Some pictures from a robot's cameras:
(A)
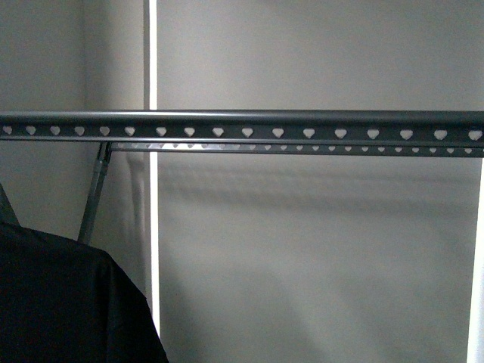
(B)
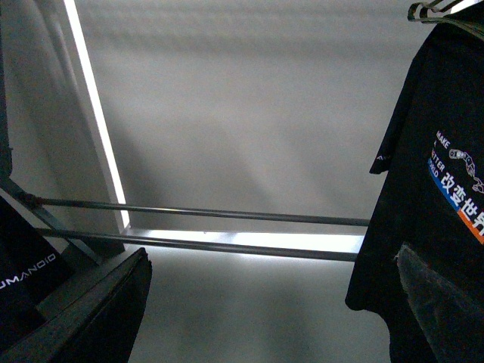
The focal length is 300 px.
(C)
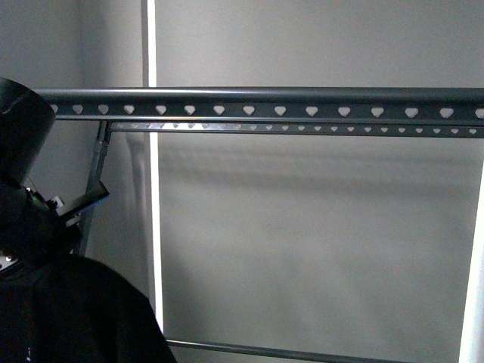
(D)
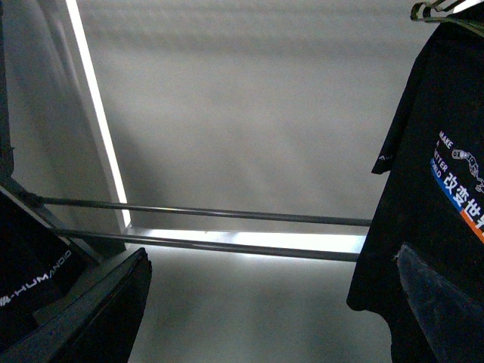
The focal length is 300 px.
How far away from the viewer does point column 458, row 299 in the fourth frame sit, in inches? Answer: Estimated at 2.9 inches.
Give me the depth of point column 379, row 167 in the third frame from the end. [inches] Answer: The camera is 28.2 inches from point column 379, row 167 in the third frame from the end.
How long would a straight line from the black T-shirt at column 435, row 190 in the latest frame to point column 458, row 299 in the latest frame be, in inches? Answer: I'd say 24.2 inches.
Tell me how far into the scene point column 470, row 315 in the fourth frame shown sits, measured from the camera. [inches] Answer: I'd say 2.8 inches.
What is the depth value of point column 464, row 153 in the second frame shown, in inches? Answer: 20.0 inches, roughly.
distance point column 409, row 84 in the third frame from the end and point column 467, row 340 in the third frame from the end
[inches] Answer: Looks like 25.9 inches.
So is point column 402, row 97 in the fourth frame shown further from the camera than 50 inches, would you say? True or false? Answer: False.
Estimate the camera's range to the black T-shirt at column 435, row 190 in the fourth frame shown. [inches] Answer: I'd say 23.3 inches.
